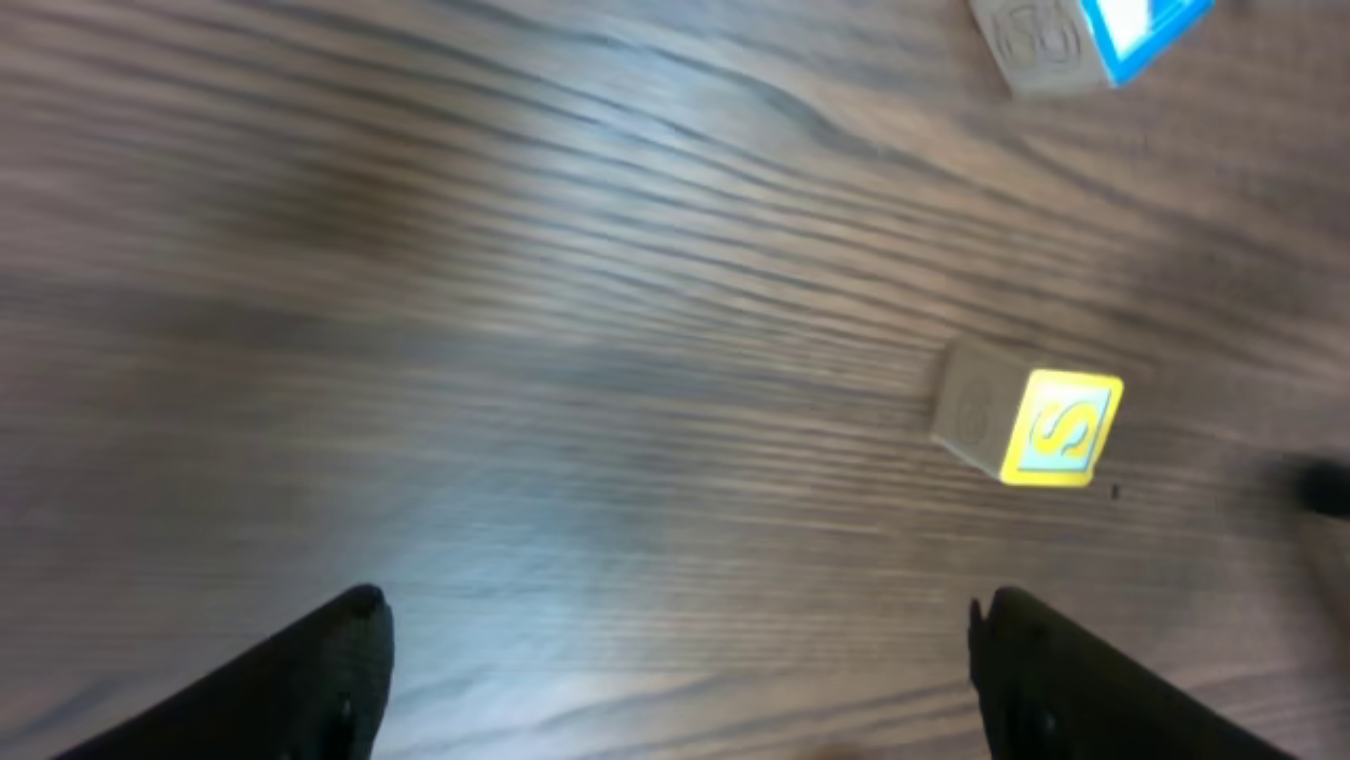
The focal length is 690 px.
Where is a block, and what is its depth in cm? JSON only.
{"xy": [1024, 419], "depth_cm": 16.3}
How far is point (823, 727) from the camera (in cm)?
21.8
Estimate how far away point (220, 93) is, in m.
0.130
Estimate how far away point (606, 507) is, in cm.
17.6
